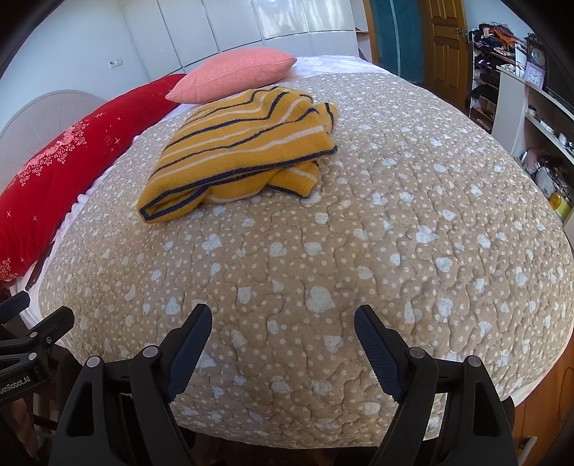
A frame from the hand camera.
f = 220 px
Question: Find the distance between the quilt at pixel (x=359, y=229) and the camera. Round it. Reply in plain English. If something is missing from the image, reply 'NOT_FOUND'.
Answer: Roughly 0.16 m from the viewpoint.

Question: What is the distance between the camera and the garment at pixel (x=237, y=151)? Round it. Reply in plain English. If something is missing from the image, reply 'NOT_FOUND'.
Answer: Approximately 0.17 m.

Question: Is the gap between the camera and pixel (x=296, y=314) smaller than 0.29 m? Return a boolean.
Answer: true

